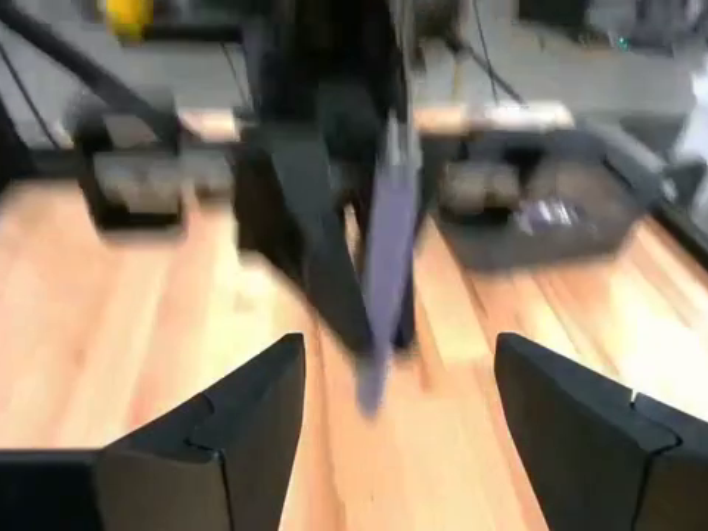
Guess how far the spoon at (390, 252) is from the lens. 14.3 cm
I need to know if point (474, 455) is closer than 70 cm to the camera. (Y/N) Y
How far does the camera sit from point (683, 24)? 380.5 cm
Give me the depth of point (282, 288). 43.4 cm
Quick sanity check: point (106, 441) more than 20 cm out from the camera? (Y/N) Y
